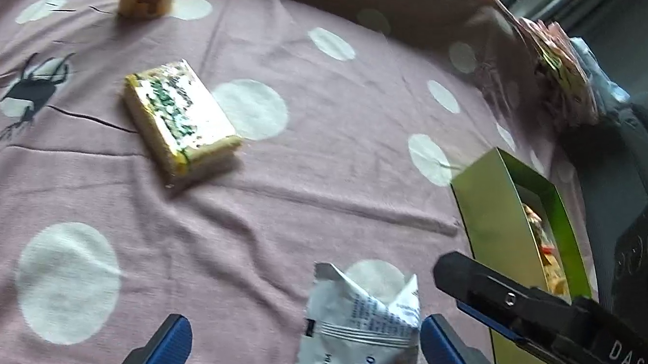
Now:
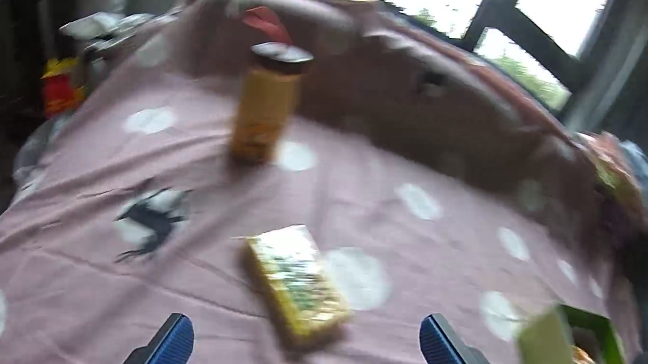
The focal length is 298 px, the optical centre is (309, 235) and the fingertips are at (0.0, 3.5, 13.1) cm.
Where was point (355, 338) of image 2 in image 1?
[249, 167]
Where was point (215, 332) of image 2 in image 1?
[88, 180]
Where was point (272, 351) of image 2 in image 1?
[150, 190]
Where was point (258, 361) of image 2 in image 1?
[135, 203]
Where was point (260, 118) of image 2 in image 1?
out of view
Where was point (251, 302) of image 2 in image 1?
[128, 142]
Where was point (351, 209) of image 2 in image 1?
[249, 47]
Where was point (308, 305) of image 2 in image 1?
[187, 132]
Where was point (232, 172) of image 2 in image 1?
[120, 30]
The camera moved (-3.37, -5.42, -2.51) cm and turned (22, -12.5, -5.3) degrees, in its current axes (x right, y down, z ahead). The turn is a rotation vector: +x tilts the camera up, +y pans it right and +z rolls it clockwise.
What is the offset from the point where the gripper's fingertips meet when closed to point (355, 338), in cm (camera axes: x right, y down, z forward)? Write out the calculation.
Same point in image 1: (249, 167)
Lens distortion: too large to triangulate
Depth by eye ≈ 23.7 cm
Right of the camera ≈ 3.8 cm
Down from the camera ≈ 8.6 cm
From the fingertips = (right, down, depth) - fingertips = (3.8, 8.6, 23.7) - (0.0, 3.5, 13.1) = (3.8, 5.1, 10.6) cm
Between the fingers? no
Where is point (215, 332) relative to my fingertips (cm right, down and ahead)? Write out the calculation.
Same point in image 1: (88, 180)
Lens distortion: too large to triangulate
Depth by eye ≈ 20.3 cm
Right of the camera ≈ -6.9 cm
Down from the camera ≈ 7.1 cm
From the fingertips = (right, down, depth) - fingertips = (-6.9, 7.1, 20.3) - (0.0, 3.5, 13.1) = (-6.9, 3.6, 7.2) cm
Between the fingers? no
